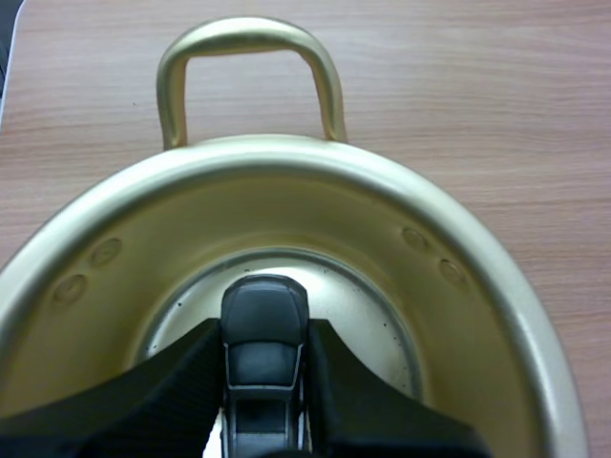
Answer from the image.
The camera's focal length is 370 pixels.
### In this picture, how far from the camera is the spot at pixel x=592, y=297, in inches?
About 6.9 in.

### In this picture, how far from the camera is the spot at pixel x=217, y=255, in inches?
About 6.4 in.

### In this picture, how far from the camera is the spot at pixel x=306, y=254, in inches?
About 6.7 in.

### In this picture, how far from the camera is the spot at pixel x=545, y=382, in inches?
About 3.7 in.

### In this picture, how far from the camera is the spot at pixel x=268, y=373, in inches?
About 4.1 in.

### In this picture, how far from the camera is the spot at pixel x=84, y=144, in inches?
About 7.4 in.

